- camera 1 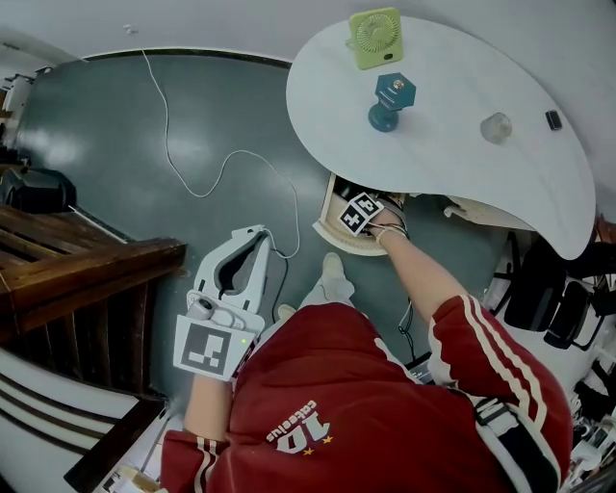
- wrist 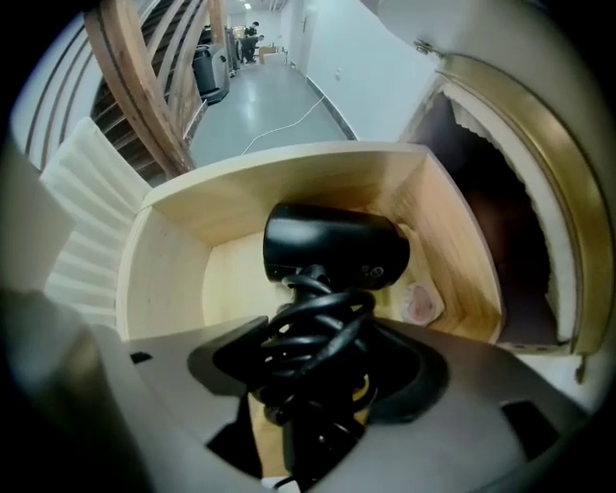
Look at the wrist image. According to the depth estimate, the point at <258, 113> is 40.2 inches from the camera.
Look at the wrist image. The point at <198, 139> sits 34.0 inches from the camera.
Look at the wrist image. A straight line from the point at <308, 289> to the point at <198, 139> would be 58.7 inches long.
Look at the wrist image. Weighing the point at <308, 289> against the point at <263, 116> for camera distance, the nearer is the point at <308, 289>.
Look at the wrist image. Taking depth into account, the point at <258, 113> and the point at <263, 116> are 3.6 inches apart.
